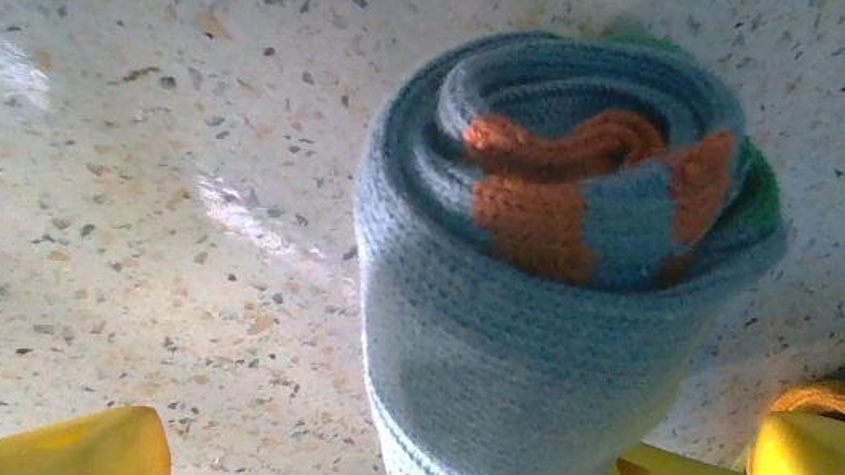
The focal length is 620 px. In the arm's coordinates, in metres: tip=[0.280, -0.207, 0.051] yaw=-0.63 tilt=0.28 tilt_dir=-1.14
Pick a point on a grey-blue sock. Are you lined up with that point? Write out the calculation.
Grey-blue sock: at (545, 360)
Going straight down, the gripper lands at: (457, 443)
Error right in the picture ≈ 0.009 m
Error up in the picture ≈ 0.024 m
Picture right, in the arm's axes = (cos(yaw), sin(yaw)) = (cos(-0.63), sin(-0.63)) = (0.808, -0.589)
Picture up, in the arm's axes = (-sin(yaw), cos(yaw)) = (0.589, 0.808)
Move = error right × picture right + error up × picture up = 0.009 × (0.808, -0.589) + 0.024 × (0.589, 0.808) = (0.021, 0.014) m
Target = tip + move = (0.280, -0.207) + (0.021, 0.014) = (0.301, -0.193) m
Length of the move = √(0.021² + 0.014²) = 0.025 m
Lined up (within 0.02 m)? 0.025 ≥ 0.02, so no
